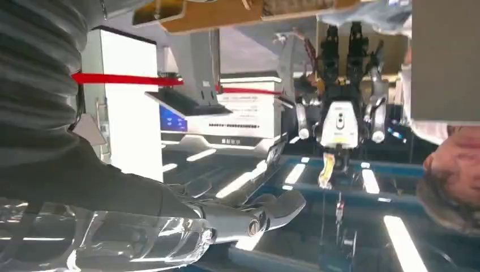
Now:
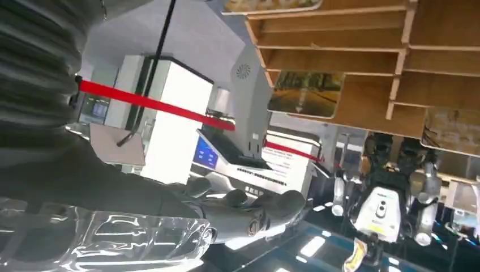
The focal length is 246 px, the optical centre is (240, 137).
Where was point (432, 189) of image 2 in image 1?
[379, 91]
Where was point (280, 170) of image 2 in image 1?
[249, 114]
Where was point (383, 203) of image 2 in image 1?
[340, 115]
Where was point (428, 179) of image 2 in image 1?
[375, 82]
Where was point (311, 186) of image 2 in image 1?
[282, 121]
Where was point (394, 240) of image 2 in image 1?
[356, 145]
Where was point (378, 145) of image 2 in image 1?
[326, 63]
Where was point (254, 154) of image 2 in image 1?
[210, 101]
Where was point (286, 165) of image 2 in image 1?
[253, 108]
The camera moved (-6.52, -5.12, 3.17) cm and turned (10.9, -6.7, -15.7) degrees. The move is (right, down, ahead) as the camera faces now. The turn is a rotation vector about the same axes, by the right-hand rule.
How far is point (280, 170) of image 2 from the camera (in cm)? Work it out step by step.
Match in image 1: (249, 114)
Lens distortion: small
Corrected for the turn = (249, 114) rotated by (-10.9, 6.7, 15.7) degrees = (277, 168)
Disparity in x = 277 − 280 = -3 px, too small to triangulate
Depth by eye ≈ 770.7 cm
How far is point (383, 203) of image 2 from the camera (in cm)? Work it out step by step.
Match in image 1: (340, 115)
Lens distortion: small
Corrected for the turn = (340, 115) rotated by (-10.9, 6.7, 15.7) degrees = (372, 196)
Disparity in x = 372 − 383 = -11 px
Pixels from centre = 372 − 240 = 132 px
Depth = (focal length × move right − pixels from centre × move ahead) / disparity = (246 × (-6.52) − 132 × 3.17) / (-11) = (-1603.92 − 418.44) / (-11) = -2022.36 / (-11) = 183.9 cm
